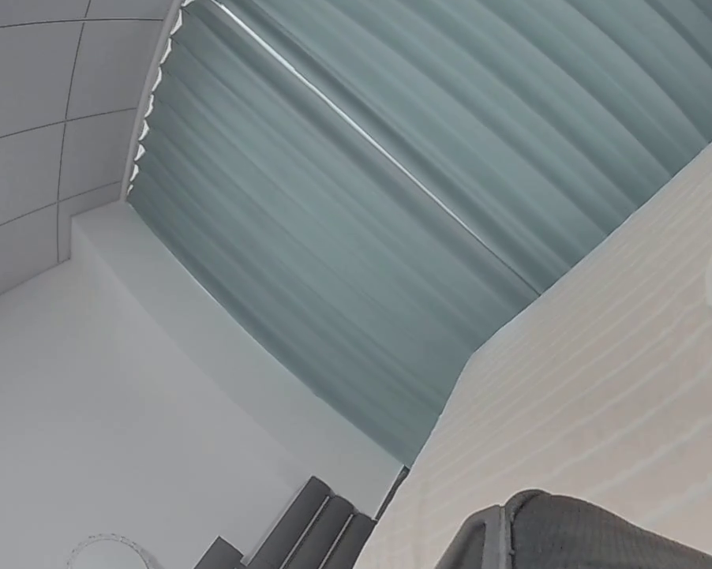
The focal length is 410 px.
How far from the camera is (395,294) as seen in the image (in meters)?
2.133

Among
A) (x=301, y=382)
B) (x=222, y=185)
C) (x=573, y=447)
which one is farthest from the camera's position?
(x=301, y=382)

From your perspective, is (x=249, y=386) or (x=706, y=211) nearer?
(x=706, y=211)

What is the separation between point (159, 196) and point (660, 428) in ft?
10.388

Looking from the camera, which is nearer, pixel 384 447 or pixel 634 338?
pixel 634 338

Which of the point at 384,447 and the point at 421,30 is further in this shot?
the point at 384,447

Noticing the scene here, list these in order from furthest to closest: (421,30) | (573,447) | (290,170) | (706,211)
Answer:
(290,170) > (421,30) > (706,211) > (573,447)

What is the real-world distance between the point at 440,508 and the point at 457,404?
1.812 ft

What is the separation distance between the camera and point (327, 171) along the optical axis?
2.051 meters

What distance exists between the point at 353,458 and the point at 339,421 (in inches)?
10.60

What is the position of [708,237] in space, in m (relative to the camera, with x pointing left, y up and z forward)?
(-0.624, 0.097, 0.551)

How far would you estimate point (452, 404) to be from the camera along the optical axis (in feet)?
4.444

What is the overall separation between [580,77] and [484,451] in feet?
4.495

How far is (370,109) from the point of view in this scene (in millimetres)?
1804

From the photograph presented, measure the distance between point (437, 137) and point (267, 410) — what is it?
193.1 cm

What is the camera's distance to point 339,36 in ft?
5.736

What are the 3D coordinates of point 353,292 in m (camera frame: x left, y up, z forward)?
(0.017, -0.043, 2.276)

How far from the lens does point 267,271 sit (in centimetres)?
257.7

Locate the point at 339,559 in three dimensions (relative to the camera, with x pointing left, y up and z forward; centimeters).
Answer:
(19.3, -155.6, 214.3)

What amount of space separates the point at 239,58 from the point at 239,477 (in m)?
2.394

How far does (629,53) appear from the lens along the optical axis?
1153 millimetres

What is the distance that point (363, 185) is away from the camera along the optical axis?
1.976 meters

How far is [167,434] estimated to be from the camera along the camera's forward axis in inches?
99.62
